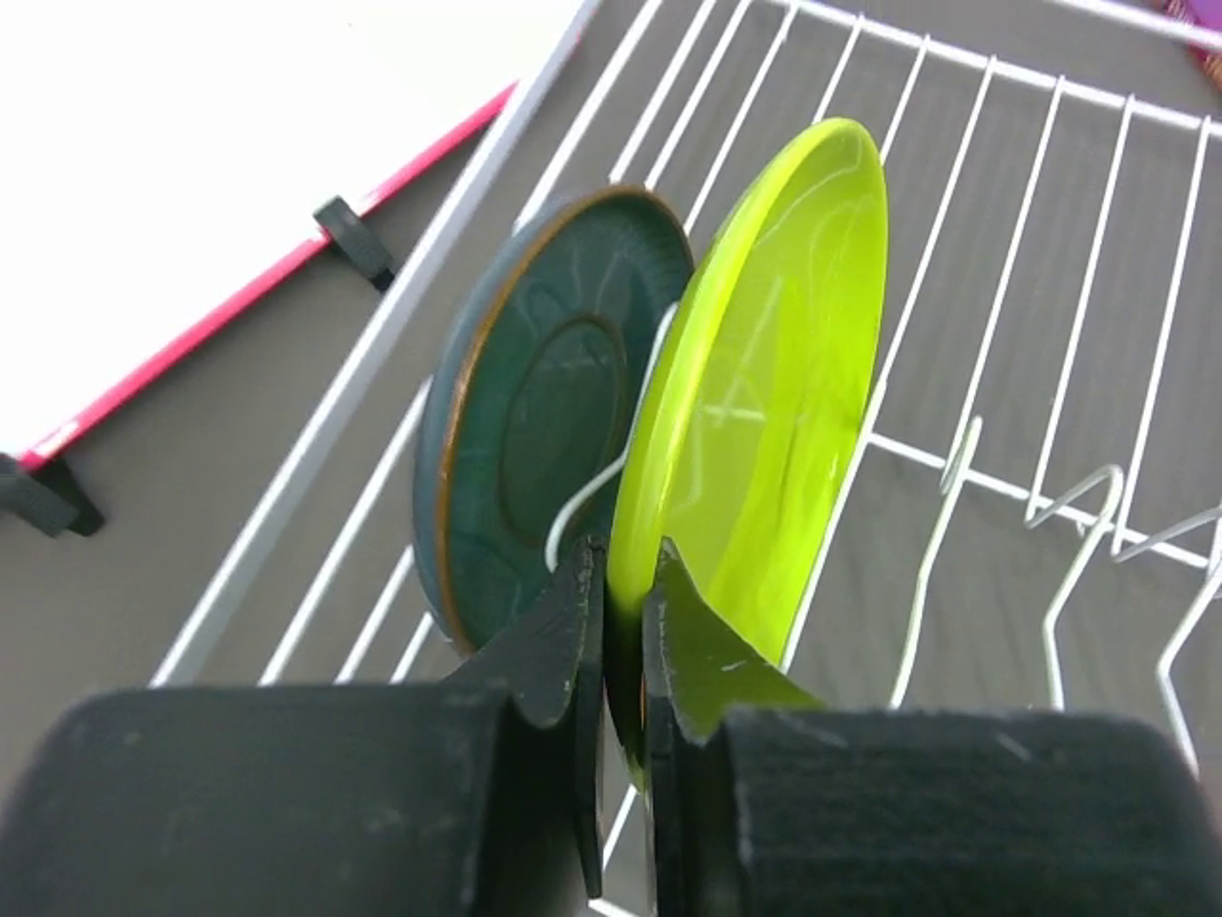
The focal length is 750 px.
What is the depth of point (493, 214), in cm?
31.7
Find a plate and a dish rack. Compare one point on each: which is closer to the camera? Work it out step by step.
Plate: pixel (545, 354), depth ~ 19.3 cm
Dish rack: pixel (1020, 554), depth ~ 26.9 cm
Depths: 19.3 < 26.9
Answer: plate
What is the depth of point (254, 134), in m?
0.27
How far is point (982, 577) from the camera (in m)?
0.27
